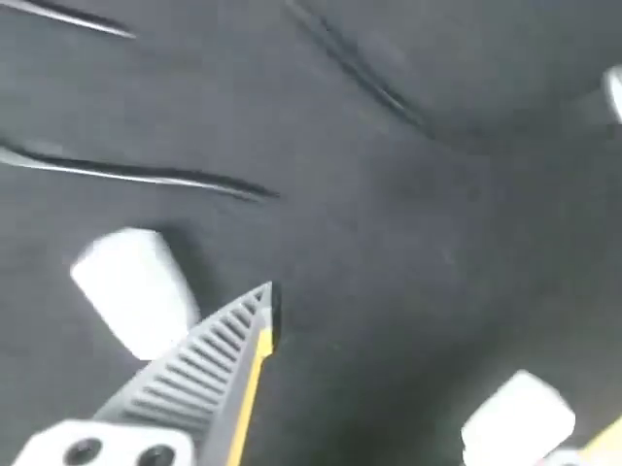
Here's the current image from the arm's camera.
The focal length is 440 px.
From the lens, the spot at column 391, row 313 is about 8.0 inches away.
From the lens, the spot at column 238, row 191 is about 7.0 inches away.
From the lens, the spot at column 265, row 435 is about 9.3 inches away.
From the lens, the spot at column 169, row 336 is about 6.9 inches away.
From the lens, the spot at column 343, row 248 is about 7.4 inches away.
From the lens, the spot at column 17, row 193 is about 7.0 inches away.
